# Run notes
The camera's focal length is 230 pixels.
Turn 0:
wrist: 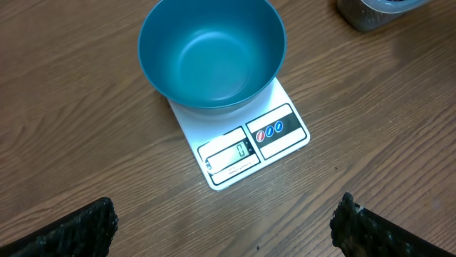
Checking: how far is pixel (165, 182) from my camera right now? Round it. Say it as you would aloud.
Thirty-two centimetres.
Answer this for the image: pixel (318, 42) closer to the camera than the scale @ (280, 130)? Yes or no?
No.
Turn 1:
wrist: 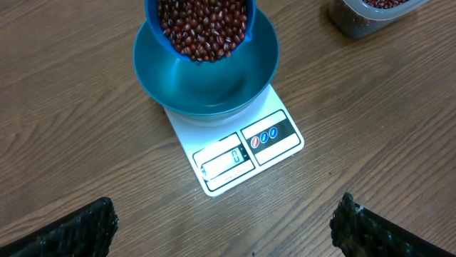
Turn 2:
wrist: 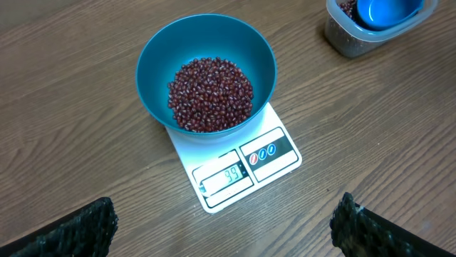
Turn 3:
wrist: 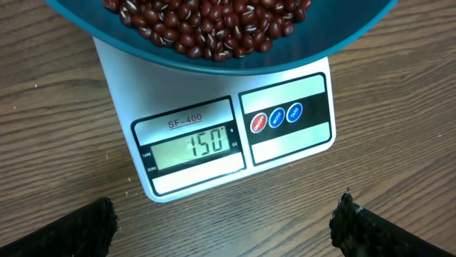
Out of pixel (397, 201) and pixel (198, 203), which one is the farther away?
Pixel (397, 201).
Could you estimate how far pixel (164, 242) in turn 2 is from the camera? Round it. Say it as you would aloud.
Thirty centimetres.
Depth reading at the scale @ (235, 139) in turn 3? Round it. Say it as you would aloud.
Seventeen centimetres.
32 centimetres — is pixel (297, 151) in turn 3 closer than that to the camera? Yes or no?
Yes.
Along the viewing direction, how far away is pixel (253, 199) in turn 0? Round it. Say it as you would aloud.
Thirty-one centimetres.
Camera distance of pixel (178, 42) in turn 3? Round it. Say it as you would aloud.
Eleven centimetres.
